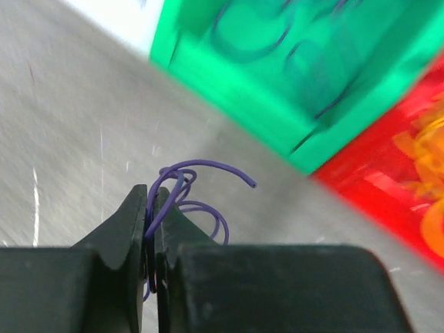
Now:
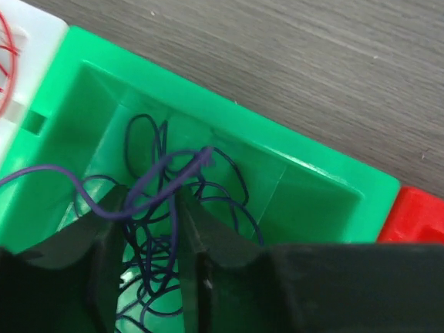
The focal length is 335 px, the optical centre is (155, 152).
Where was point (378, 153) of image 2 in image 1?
out of view
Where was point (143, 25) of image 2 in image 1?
out of view
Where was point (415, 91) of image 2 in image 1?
out of view
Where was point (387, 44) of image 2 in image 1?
out of view
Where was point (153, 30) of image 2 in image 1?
out of view
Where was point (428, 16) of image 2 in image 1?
out of view
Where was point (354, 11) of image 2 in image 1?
out of view
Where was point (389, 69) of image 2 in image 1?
out of view
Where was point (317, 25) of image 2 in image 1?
out of view
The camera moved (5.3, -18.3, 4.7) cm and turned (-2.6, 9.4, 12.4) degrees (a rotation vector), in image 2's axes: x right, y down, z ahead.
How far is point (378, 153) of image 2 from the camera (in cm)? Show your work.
In image 1: out of view, so can't triangulate
Estimated depth ≈ 18.1 cm
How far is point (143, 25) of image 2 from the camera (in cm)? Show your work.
In image 1: out of view, so can't triangulate
Estimated depth ≈ 18.8 cm
